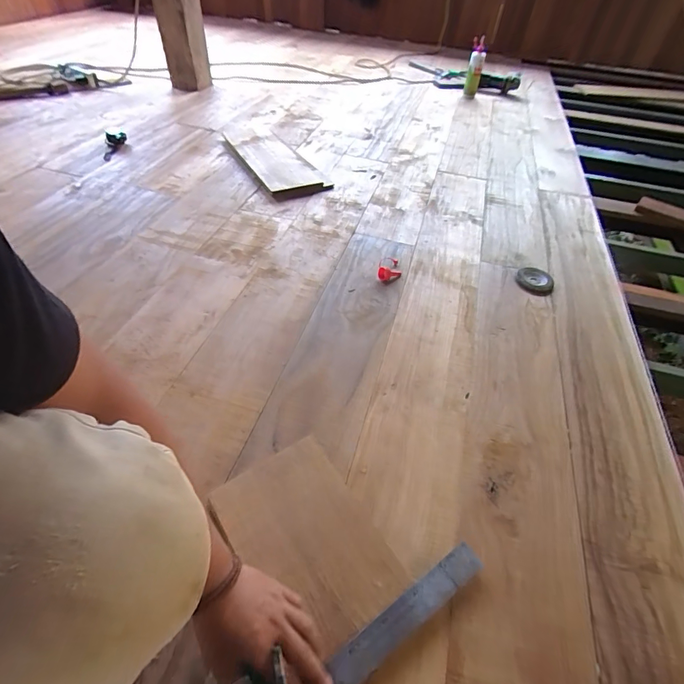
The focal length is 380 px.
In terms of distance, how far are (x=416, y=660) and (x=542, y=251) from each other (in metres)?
1.03

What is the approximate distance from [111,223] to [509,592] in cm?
119.7

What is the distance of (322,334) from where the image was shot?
0.80 meters

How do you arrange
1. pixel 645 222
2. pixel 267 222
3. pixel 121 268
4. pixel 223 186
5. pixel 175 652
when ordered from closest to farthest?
pixel 175 652, pixel 121 268, pixel 267 222, pixel 223 186, pixel 645 222

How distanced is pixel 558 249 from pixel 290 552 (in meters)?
1.11

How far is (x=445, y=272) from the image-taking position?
98.8 centimetres

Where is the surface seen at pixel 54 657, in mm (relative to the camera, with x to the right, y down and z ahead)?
(-122, 134, 163)

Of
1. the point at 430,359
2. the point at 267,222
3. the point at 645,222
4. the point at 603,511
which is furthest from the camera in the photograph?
the point at 645,222

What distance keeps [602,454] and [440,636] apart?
0.41m

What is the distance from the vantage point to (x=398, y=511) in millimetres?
567

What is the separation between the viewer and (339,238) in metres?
1.06

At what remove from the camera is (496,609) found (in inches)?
19.25

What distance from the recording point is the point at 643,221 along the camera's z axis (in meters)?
1.47

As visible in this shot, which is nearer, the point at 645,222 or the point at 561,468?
the point at 561,468

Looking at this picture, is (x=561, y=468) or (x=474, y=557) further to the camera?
(x=561, y=468)

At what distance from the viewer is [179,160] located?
1.35 metres

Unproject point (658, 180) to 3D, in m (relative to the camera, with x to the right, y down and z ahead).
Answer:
(1.570, -0.802, 1.900)

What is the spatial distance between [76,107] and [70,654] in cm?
218.3

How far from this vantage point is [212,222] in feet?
3.53

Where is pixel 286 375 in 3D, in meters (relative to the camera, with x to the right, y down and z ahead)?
(-0.103, 0.064, 0.719)

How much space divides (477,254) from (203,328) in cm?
75.1

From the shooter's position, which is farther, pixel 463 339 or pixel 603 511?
pixel 463 339

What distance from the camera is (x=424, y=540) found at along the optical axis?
540 millimetres
